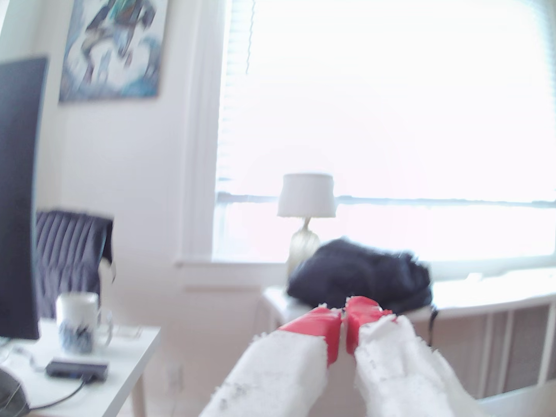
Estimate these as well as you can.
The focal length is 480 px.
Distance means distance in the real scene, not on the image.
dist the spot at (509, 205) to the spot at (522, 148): 28cm
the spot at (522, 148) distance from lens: 195cm
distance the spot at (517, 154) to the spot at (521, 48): 55cm
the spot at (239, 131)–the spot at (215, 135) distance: 10cm
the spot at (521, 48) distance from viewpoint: 193cm
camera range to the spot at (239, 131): 179cm
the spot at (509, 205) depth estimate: 195cm
